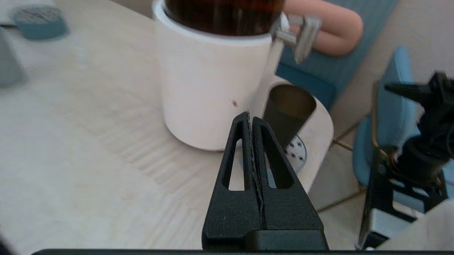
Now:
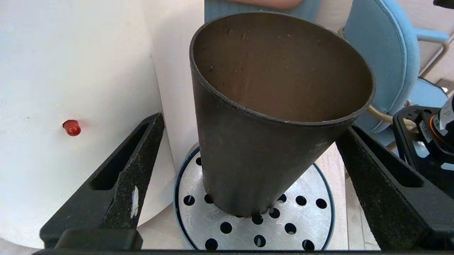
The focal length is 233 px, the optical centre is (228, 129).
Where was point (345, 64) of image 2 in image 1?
[312, 105]
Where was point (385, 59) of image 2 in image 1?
[395, 111]
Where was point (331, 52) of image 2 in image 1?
[310, 100]
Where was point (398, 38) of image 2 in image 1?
[405, 99]
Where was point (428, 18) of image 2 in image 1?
out of view
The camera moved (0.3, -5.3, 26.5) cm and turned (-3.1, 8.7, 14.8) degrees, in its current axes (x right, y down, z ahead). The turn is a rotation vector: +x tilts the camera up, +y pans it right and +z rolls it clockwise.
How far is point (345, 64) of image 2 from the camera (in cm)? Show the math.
In image 1: (312, 105)
Lens distortion: small
Corrected for the turn = (312, 105) rotated by (3.1, -8.7, -14.8) degrees = (265, 78)
Disparity in x = 265 - 345 = -80 px
Pixels from centre = 265 - 228 = 37 px
Depth = (focal length · move right - pixels from centre · move ahead) / disparity = (233 · 0.3 - 37 · 26.5) / (-80) = (69.9 - 980.5) / (-80) = -910.6 / (-80) = 11.4 cm
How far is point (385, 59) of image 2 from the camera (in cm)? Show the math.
In image 1: (395, 111)
Lens distortion: small
Corrected for the turn = (395, 111) rotated by (3.1, -8.7, -14.8) degrees = (337, 66)
Disparity in x = 337 - 385 = -48 px
Pixels from centre = 337 - 228 = 109 px
Depth = (focal length · move right - pixels from centre · move ahead) / disparity = (233 · 0.3 - 109 · 26.5) / (-48) = (69.9 - 2888.5) / (-48) = -2818.6 / (-48) = 58.7 cm
